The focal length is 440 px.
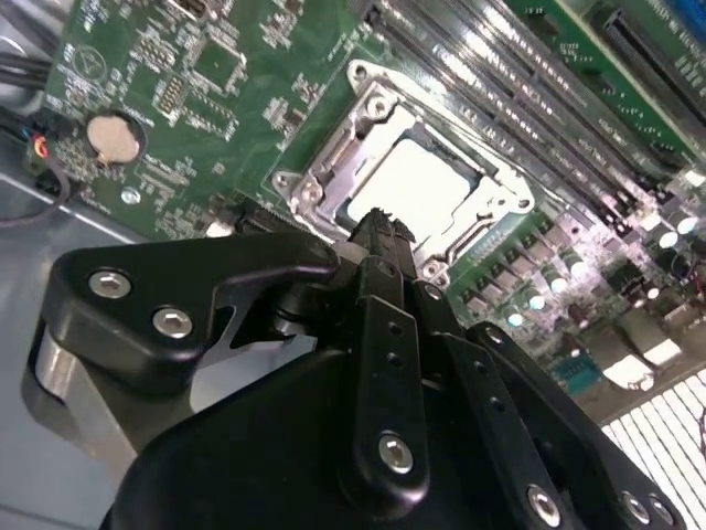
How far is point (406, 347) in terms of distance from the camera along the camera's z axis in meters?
0.088

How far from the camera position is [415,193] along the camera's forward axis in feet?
0.616

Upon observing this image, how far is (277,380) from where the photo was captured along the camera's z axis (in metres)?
0.075

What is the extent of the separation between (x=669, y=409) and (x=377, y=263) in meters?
0.191

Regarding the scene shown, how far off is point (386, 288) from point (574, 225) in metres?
0.138

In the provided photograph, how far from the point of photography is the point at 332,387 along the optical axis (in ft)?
0.257

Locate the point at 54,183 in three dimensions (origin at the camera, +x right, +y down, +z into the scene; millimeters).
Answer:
(-127, -34, 186)

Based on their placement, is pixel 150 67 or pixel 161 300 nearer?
pixel 161 300

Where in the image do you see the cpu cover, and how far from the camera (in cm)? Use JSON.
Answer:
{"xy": [331, 167], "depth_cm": 18.2}

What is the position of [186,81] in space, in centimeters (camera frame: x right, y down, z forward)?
(-6.4, -7.0, 16.9)

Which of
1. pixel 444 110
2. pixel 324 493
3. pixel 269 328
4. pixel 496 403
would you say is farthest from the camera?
pixel 444 110

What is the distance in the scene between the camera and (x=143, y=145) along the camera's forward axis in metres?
0.181

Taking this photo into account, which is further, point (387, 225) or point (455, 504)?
point (387, 225)

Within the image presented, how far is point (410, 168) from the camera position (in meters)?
0.181

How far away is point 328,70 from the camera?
167mm

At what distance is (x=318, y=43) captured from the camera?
0.161m

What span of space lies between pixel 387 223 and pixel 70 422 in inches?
4.16

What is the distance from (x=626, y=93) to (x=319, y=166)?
114 millimetres
